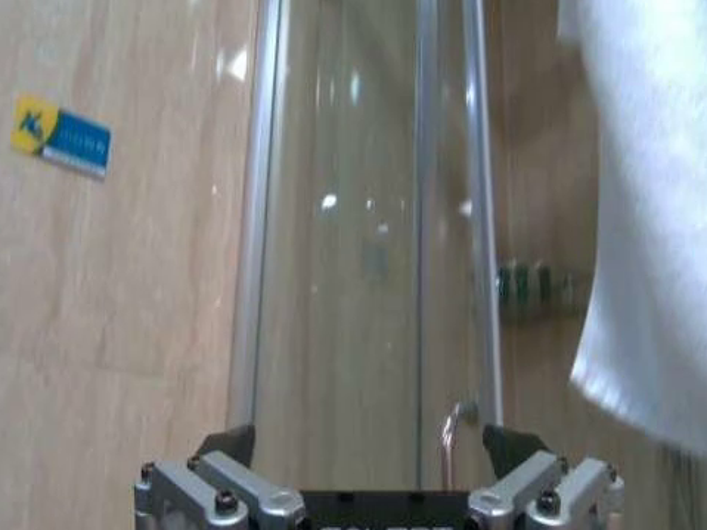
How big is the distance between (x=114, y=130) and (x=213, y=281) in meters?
0.233

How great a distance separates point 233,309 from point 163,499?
0.699 m

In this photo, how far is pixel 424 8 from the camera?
0.620 metres

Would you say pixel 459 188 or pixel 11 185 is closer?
pixel 459 188

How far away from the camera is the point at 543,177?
140.4cm

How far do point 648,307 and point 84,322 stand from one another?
0.683m

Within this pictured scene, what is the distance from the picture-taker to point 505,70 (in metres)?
1.561

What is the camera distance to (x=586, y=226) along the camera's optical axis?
1.280 m

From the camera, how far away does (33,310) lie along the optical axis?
63.3cm

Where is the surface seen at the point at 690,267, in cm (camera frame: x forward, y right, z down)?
(36.7, 25.6, 0.2)

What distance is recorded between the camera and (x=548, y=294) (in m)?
1.314

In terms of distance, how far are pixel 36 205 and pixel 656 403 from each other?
0.752 meters

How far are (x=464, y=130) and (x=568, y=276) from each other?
0.881 m

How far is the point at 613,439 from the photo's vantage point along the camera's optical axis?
3.782 ft

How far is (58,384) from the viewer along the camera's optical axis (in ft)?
2.093

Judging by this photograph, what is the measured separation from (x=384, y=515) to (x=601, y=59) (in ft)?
1.354

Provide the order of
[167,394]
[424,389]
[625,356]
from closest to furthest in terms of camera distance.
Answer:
[625,356]
[424,389]
[167,394]

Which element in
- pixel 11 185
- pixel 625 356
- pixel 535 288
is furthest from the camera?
pixel 535 288

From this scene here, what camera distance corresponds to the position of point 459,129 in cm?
56.7

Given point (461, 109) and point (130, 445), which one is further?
point (130, 445)

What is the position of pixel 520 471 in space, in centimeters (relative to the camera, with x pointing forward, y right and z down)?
(14.4, 5.0, 4.7)

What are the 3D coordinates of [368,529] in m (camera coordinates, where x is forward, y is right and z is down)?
(0.128, 0.004, 0.053)

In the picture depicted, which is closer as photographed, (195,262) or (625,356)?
(625,356)
